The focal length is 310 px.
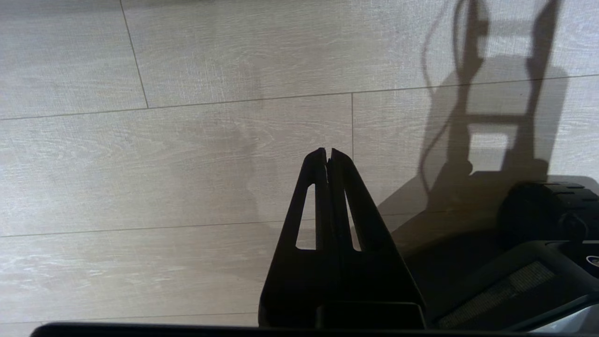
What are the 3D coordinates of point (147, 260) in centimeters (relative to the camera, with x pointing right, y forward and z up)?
(-26.9, 52.8, -15.8)

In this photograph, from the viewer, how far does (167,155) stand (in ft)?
1.490

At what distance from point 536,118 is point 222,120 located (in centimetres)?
43.9

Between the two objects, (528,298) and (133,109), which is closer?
(528,298)

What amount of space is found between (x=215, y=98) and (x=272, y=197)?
16.9 cm

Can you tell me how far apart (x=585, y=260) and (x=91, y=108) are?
60.4 centimetres

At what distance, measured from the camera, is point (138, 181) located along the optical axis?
47.1 cm

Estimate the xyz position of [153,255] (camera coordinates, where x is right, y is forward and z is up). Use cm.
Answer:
(-25.6, 52.3, -14.8)

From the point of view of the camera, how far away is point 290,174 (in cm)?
46.0

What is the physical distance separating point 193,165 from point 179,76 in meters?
0.129

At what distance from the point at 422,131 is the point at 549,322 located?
0.262 m

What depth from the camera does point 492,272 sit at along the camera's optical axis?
307mm

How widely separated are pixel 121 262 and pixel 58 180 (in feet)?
0.558

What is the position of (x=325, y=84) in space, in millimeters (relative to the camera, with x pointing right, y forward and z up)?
(33, 411, 115)

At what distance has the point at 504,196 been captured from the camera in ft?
1.538

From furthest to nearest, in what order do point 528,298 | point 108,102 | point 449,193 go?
point 449,193, point 108,102, point 528,298

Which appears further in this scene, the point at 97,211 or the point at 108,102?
the point at 97,211

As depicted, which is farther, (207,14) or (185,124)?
(185,124)

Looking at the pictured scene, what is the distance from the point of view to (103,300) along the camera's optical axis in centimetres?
56.4

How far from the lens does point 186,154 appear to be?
45.3cm

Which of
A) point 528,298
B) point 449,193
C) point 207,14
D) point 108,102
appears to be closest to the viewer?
point 528,298

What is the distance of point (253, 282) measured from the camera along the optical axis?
54.0 cm

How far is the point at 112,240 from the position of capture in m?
0.514
